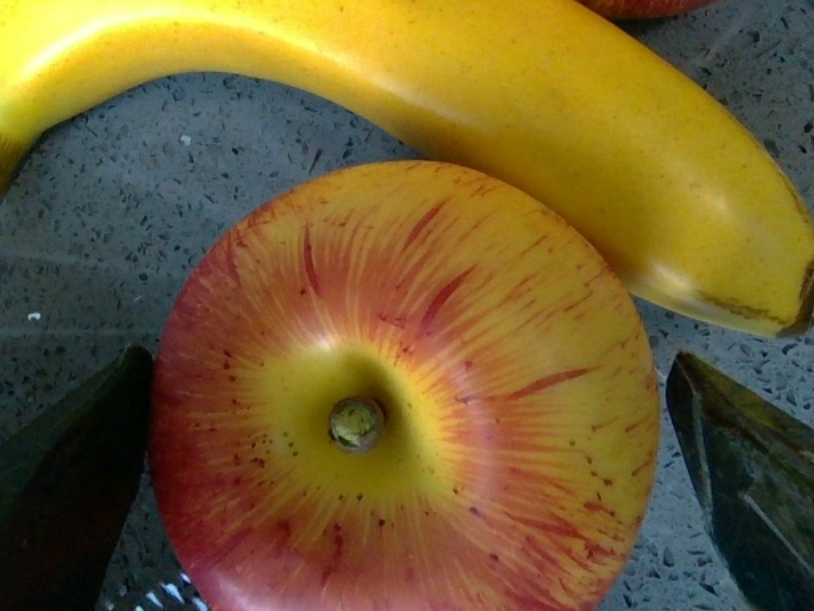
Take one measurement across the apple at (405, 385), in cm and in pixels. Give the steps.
Physical size ~ 6.4 cm
Edges: (152, 385), (656, 385)
Apparent size = 656 - 152 = 504 px
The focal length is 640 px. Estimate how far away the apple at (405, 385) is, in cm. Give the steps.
Depth = focal length * physical size / apparent size = 640 * 6.4 / 504 = 8.1 cm
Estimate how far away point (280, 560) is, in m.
0.074
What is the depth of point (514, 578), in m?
0.069
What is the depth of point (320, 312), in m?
0.077
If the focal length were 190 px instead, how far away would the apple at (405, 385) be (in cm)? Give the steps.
Depth = focal length * physical size / apparent size = 190 * 6.4 / 504 = 2.4 cm
